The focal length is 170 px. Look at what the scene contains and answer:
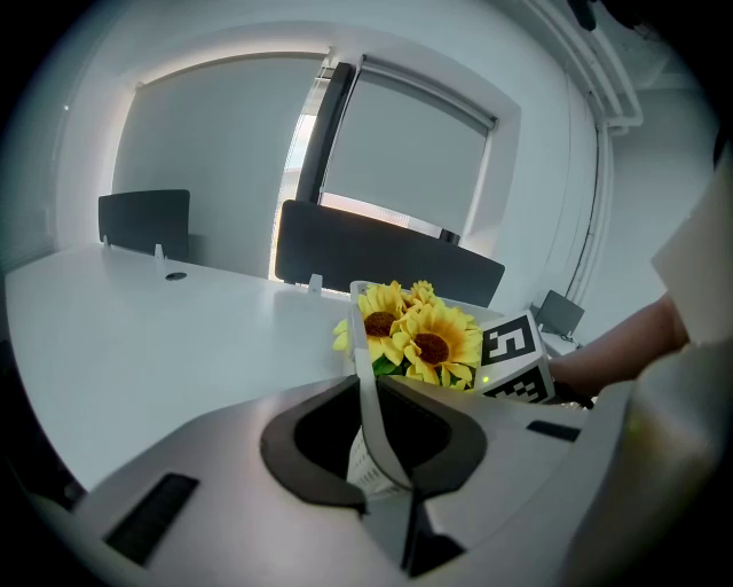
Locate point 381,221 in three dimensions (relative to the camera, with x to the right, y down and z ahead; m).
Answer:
(0.047, -0.200, 0.463)

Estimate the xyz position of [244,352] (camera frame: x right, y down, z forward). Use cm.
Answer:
(-19.8, 9.7, 24.3)

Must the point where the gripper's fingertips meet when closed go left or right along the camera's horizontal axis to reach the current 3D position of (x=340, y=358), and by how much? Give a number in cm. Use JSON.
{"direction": "left", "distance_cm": 5.2}

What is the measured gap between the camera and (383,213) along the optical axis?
2.609ft

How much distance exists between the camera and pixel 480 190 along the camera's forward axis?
68.9 centimetres

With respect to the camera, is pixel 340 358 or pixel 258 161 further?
pixel 258 161

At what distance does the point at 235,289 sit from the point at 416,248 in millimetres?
532

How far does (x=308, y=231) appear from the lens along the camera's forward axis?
1.474 feet

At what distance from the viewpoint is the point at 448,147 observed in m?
0.612

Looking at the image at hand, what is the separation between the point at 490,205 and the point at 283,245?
85.4 centimetres

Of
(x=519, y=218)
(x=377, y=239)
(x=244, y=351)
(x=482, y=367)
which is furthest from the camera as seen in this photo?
(x=519, y=218)

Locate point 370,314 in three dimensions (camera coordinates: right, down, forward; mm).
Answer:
(5, 19, 157)

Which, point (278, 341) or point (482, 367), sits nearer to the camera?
point (482, 367)

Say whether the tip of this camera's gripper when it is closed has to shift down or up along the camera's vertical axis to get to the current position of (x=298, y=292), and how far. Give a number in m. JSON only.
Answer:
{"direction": "up", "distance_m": 0.055}

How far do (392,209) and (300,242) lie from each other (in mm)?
446

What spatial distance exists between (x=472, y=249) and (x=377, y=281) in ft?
1.765

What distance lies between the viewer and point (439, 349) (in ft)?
0.476

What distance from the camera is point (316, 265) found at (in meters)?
0.491

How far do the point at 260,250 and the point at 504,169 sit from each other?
110.5cm

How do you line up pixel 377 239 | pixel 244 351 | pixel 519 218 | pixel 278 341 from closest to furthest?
pixel 244 351, pixel 278 341, pixel 377 239, pixel 519 218

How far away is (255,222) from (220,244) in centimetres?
19.6

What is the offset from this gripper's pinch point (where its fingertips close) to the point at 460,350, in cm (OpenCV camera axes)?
(8.2, 0.0, 3.6)

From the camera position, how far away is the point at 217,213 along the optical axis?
547mm

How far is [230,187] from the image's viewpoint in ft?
1.707

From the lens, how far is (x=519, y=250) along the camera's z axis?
0.648m

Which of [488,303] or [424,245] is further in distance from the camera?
[488,303]

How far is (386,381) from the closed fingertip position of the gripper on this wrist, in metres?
0.012
